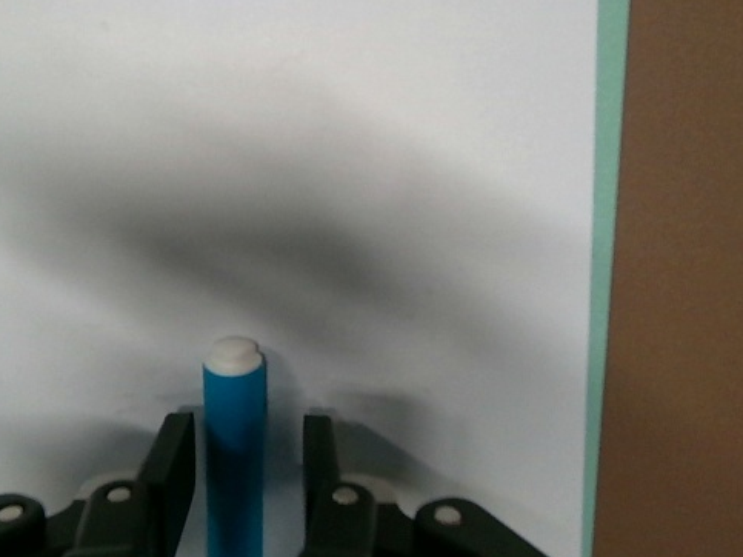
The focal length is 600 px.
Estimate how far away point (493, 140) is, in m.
0.152
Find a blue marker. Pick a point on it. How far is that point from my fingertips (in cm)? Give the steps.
Where the fingertips would meet: at (252, 453), depth ≈ 16.4 cm
Blue marker: at (234, 371), depth ≈ 15.0 cm
Ahead = object depth − fingertip depth = 15.0 − 16.4 = -1.4 cm
Right of the fingertips ≈ -0.3 cm
Down from the fingertips ≈ -2.6 cm
Distance = √(ahead² + right² + down²) = √((-1.4)² + (-0.3)² + (-2.6)²) = 3.0 cm
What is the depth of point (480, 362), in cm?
16.2
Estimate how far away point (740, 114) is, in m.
0.152
